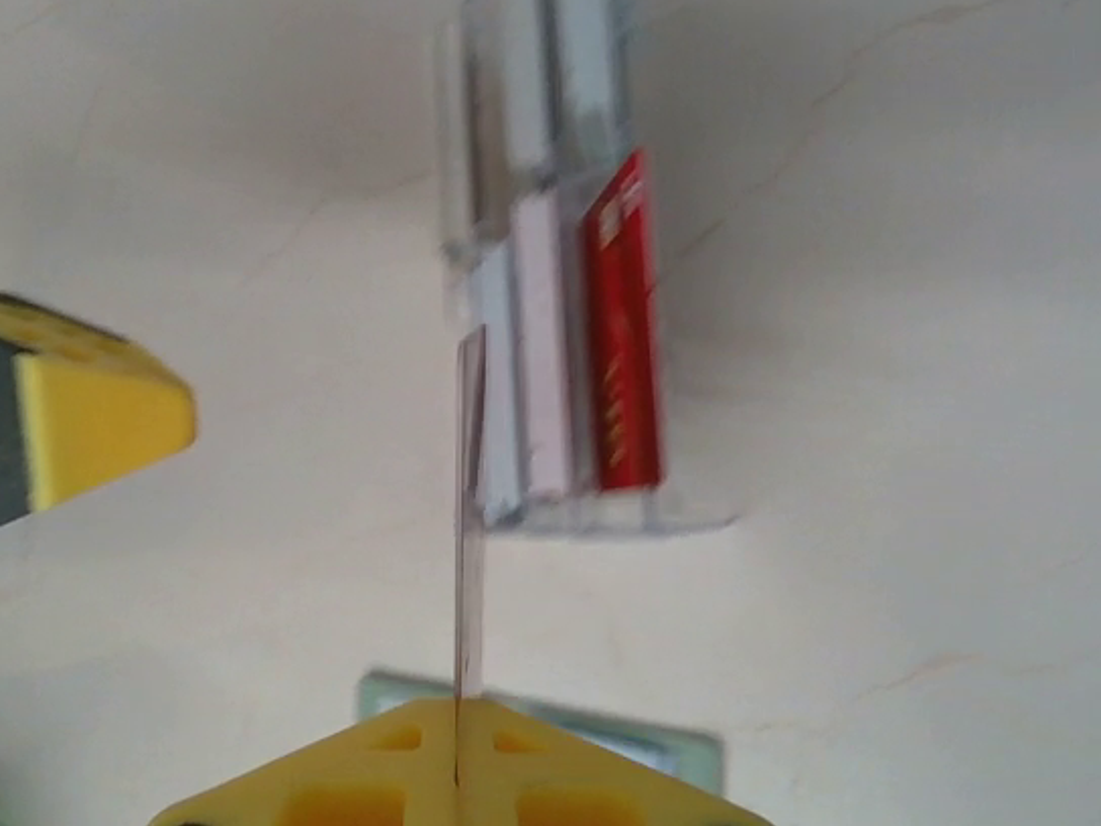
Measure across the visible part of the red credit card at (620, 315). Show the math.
Actual size ≈ 8.1 cm
Opposite edges: (612, 180), (632, 487)
Size in the image = √((632 − 612)² + (487 − 180)²) = 308 px
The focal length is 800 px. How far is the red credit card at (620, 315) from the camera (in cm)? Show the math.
Distance = focal length × actual size / size in the image = 800 × 8.1 / 308 = 21.0 cm
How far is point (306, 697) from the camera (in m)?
0.383
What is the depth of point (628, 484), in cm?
20.7
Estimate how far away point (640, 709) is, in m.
0.300
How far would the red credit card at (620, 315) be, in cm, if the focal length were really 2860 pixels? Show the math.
Distance = focal length × actual size / size in the image = 2860 × 8.1 / 308 = 75.2 cm
